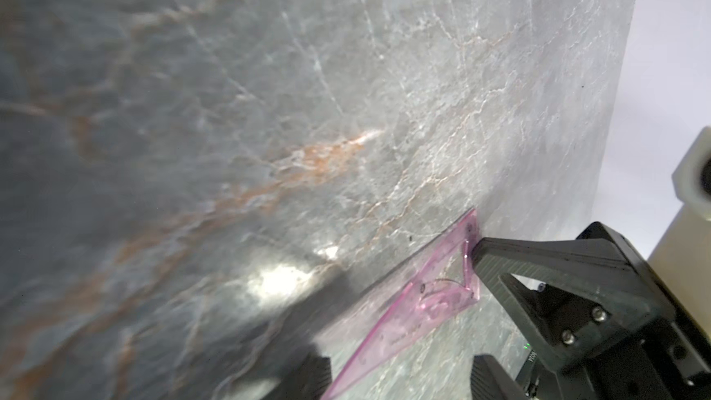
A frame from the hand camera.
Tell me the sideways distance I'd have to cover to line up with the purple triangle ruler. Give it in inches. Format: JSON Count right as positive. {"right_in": 0.8}
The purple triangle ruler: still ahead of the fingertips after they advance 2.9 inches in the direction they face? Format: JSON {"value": false}
